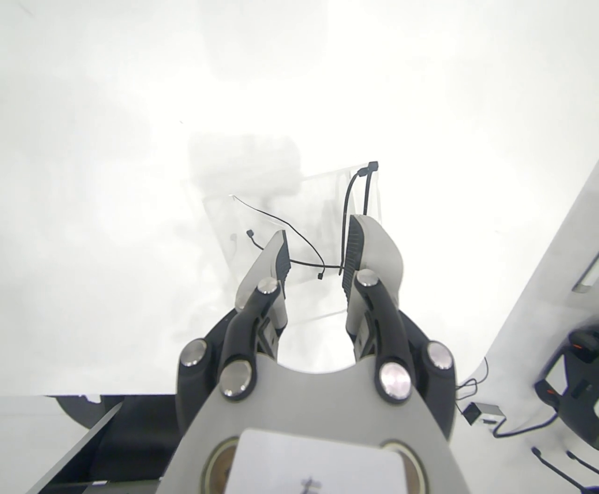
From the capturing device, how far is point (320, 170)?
0.15 metres

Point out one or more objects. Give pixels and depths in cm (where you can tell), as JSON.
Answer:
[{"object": "clear plastic sheet", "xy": [322, 192]}, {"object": "thinner zip tie", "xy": [299, 236]}, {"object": "small grey box", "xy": [485, 412], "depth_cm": 140.5}]

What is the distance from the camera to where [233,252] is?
0.16m

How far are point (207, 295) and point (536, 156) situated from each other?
0.30 meters

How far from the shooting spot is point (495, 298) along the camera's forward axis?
0.22 meters

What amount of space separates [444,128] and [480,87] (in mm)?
35

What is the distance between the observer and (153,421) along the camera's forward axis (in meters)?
0.50

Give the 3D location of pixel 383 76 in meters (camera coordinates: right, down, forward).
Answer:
(0.044, -0.103, 0.139)

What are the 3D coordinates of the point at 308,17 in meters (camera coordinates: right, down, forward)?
(-0.006, -0.126, 0.123)

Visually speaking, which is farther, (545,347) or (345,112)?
(545,347)

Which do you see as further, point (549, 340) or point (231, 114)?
point (549, 340)

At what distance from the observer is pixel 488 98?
0.505 ft

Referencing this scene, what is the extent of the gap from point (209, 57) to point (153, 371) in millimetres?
250

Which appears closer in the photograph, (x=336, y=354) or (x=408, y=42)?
(x=408, y=42)

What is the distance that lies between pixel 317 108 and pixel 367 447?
160mm

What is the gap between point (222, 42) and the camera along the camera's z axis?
121 mm

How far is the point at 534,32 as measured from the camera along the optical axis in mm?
144

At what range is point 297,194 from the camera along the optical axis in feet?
0.51
